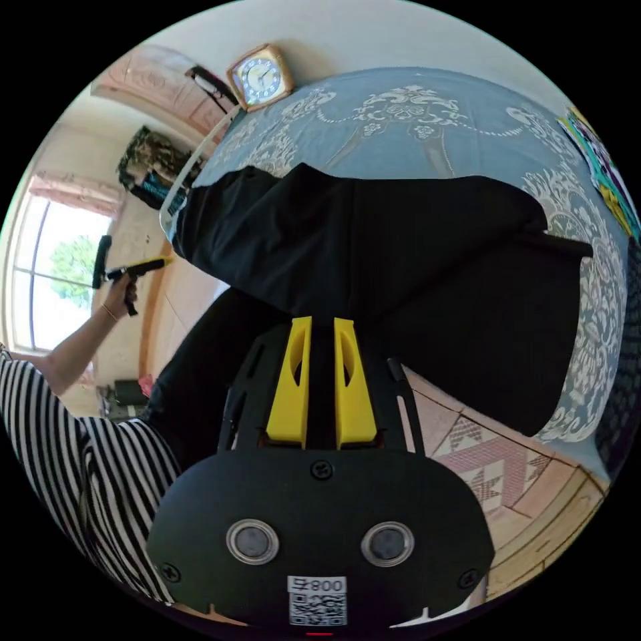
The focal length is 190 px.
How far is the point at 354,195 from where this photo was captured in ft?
0.727

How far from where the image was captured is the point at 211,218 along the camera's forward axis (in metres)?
0.403

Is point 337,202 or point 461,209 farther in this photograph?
point 337,202

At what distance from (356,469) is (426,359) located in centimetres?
15.7

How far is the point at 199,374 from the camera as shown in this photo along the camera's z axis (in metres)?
0.243

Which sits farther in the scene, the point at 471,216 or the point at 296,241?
the point at 296,241

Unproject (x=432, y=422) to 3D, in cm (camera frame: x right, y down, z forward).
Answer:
(41.2, 35.2, 56.2)

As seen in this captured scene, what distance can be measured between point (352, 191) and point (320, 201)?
0.049 metres

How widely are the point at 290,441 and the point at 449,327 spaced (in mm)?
175

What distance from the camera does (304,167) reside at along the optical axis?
22.9 cm

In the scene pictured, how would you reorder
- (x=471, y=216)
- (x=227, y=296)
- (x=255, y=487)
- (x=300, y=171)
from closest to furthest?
1. (x=255, y=487)
2. (x=471, y=216)
3. (x=300, y=171)
4. (x=227, y=296)

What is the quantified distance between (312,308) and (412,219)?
0.542ft

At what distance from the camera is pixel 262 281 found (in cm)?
28.0

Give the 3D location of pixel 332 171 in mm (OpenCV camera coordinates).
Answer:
(23, -268, 261)

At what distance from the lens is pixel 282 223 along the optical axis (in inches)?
9.92

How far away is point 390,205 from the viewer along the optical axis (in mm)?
198

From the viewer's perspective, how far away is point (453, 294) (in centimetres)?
15.9

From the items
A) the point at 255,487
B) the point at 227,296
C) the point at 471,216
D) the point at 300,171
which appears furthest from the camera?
the point at 227,296

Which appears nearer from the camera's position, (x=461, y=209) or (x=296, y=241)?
(x=461, y=209)

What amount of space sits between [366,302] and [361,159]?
0.836 ft

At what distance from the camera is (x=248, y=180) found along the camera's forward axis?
34.5cm

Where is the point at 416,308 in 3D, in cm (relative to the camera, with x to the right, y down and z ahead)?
(9.8, -1.8, 17.6)

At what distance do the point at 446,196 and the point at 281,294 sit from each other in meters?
0.256
